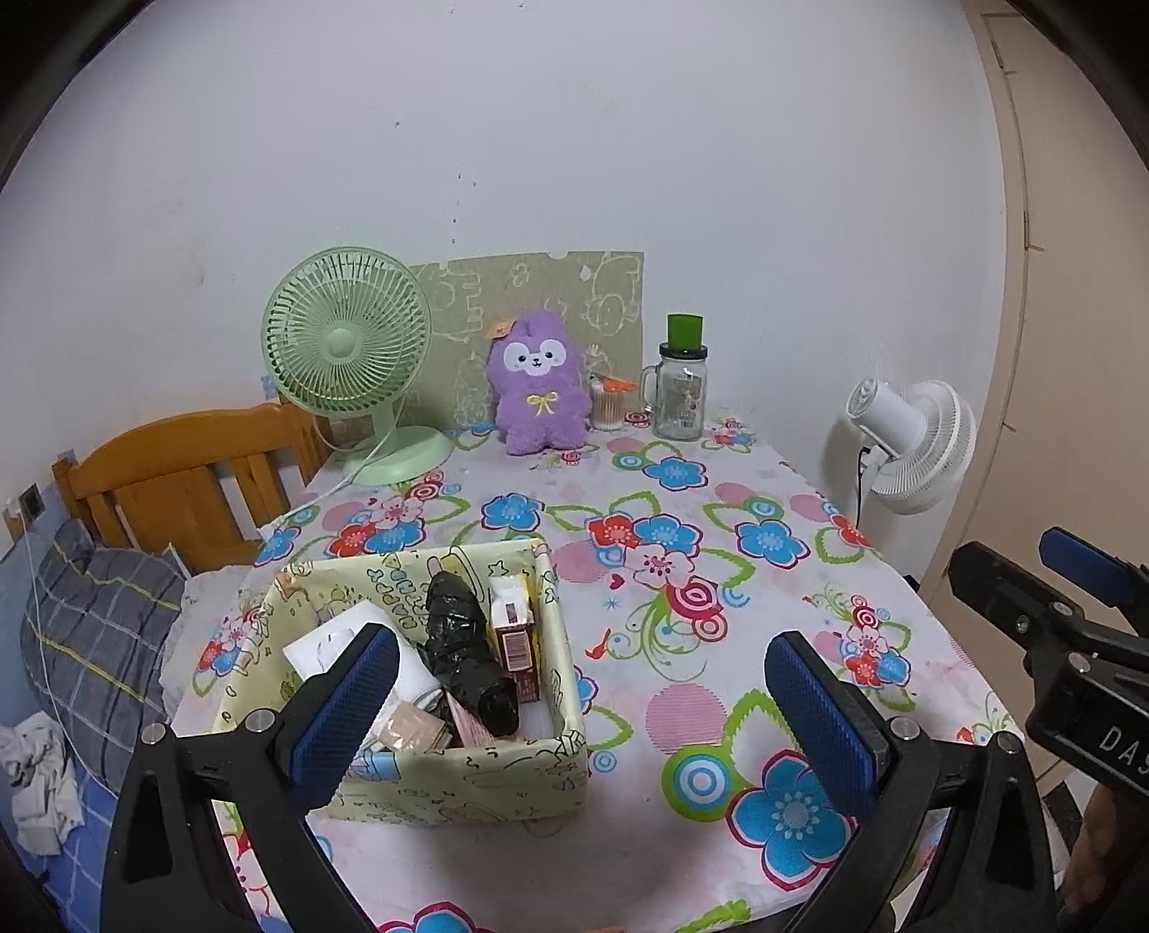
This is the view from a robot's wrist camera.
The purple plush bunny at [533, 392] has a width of 13.4 cm.
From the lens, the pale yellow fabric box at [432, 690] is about 22.5 cm away.
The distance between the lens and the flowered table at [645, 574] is 40.3 cm.
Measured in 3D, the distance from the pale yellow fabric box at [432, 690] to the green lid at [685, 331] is 55.2 cm.
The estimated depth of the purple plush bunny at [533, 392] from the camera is 60.8 cm.
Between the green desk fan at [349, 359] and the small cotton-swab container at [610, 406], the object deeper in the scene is the small cotton-swab container.
